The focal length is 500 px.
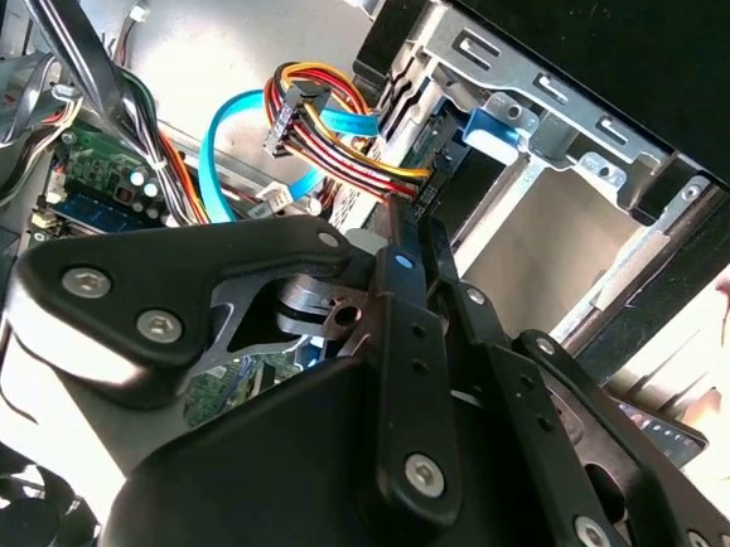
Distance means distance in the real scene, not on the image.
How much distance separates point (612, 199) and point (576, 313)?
3.9cm

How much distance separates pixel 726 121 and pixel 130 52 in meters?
0.28

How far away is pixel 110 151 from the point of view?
29.2 centimetres

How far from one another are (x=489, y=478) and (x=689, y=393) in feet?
1.41

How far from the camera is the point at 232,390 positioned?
1.208 ft

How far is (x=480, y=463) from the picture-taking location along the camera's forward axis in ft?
0.26

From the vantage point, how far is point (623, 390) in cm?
41.1

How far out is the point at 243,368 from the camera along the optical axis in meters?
0.36

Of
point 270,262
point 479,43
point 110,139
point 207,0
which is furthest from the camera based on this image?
point 110,139

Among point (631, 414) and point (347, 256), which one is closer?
point (347, 256)

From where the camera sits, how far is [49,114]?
252 millimetres

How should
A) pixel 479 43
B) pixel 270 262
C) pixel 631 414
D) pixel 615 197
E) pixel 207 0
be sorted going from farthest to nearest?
pixel 631 414 → pixel 207 0 → pixel 615 197 → pixel 479 43 → pixel 270 262

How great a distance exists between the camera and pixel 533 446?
0.08m

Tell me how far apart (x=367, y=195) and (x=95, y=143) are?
0.668ft

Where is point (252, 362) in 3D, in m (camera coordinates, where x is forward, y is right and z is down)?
(0.354, -0.079, 0.063)

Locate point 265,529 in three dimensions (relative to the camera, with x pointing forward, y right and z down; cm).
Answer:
(5.8, -1.1, 2.9)

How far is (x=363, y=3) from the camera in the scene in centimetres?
11.9

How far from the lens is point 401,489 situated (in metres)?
0.06

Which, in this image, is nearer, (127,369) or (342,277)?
(127,369)

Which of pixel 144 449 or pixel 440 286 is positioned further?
pixel 440 286

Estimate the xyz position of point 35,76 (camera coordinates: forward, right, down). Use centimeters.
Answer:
(20.4, -13.6, -8.1)

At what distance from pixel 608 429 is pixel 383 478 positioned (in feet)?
0.19

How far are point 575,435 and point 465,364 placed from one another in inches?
1.05
